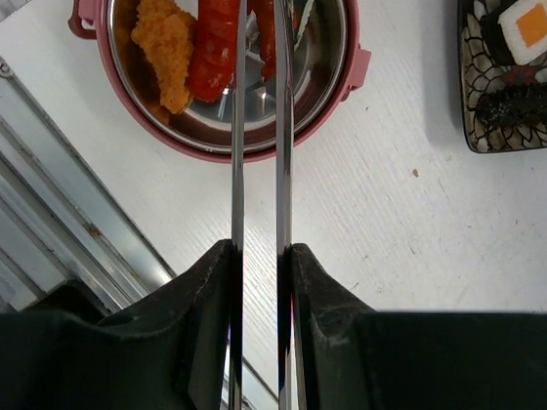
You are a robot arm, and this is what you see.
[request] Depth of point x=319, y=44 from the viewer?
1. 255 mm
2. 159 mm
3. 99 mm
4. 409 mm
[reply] 1. 255 mm
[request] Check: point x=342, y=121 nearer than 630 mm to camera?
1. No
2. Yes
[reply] 2. Yes
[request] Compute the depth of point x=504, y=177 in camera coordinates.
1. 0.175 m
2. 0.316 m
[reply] 2. 0.316 m
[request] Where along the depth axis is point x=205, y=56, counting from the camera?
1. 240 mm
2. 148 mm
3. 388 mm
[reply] 1. 240 mm
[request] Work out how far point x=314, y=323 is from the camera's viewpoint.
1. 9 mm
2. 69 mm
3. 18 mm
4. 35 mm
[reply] 2. 69 mm
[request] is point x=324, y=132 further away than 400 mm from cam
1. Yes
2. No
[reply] 2. No
